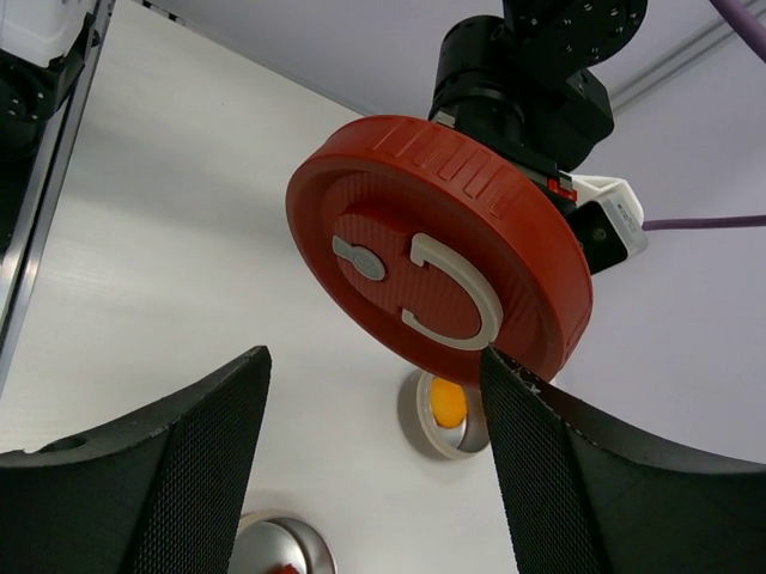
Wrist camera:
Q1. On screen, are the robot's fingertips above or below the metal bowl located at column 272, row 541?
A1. above

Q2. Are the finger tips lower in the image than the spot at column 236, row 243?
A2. yes

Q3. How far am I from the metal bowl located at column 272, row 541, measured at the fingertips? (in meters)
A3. 0.331 m

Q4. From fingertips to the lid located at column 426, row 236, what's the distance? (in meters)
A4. 0.041 m

